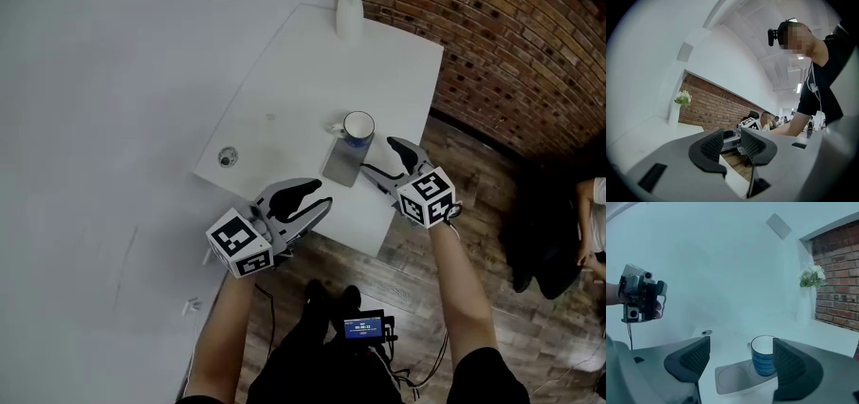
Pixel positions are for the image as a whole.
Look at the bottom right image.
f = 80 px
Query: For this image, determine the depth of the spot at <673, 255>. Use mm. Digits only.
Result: 455
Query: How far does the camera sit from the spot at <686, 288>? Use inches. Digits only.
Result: 20.0
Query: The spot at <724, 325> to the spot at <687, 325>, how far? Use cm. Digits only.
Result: 24.8
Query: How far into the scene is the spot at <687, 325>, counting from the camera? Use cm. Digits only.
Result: 54.2
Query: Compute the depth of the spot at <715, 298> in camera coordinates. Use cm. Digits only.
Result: 55.3
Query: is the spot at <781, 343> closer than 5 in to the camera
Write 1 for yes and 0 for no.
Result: 1
